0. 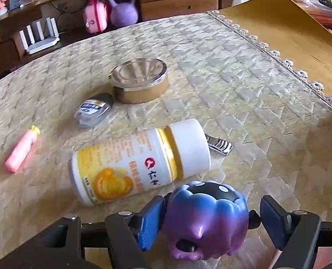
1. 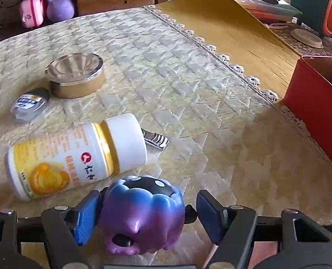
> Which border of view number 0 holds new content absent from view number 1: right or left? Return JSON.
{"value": "left"}
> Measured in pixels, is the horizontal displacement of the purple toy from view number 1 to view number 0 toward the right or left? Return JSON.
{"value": "right"}
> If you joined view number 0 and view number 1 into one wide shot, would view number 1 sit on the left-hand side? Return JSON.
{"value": "no"}
